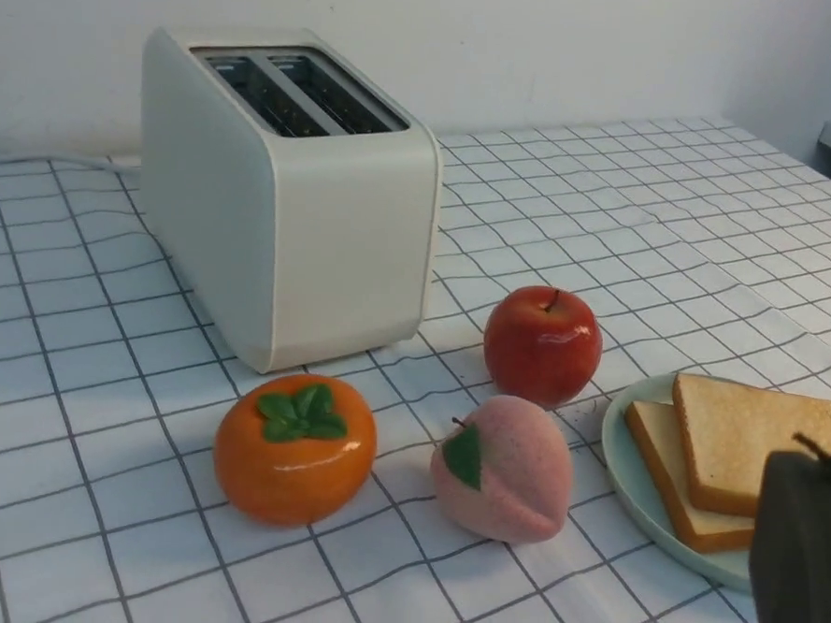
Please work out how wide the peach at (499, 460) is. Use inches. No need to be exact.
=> Looks like 3in.
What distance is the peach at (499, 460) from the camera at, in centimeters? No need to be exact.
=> That's 45cm.
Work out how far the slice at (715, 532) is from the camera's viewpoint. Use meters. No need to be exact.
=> Maybe 0.50m.
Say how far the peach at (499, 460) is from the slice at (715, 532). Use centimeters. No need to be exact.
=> Estimated: 15cm.
